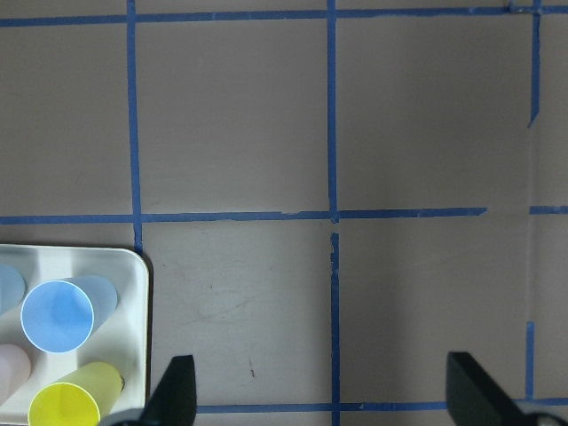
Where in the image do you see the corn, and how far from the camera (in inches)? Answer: Not in frame.
For this image, determine the depth of the yellow cup. (in inches) Just the number. Answer: 18.3
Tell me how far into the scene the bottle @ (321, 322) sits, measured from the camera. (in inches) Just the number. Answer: No bottle in this image.
